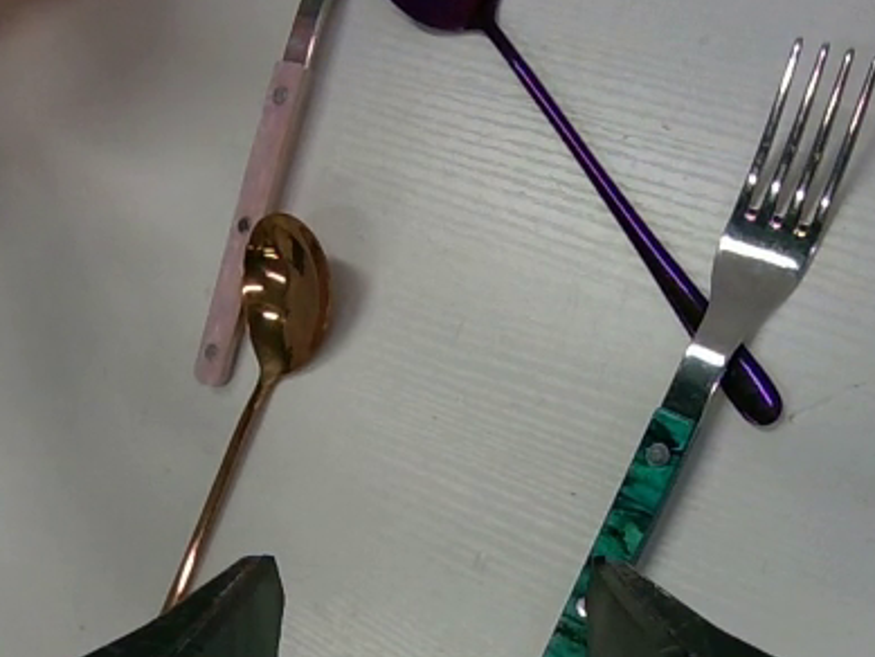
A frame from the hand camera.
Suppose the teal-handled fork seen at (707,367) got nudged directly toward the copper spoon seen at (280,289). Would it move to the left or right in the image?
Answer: Left
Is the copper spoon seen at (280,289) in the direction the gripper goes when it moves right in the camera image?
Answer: No
